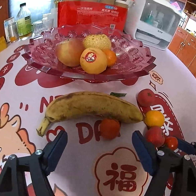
> Checking: how far is the small red fruit at 110,129 from my camera right now? I need it in cm. Number only.
12.8
> Before I do anything, I need to know how wide the small red fruit at 110,129 is. I need it in cm. Number only.
2.7
> I'd like the distance from the camera to the apple at 69,53. I need it in cm. Number only.
17.1
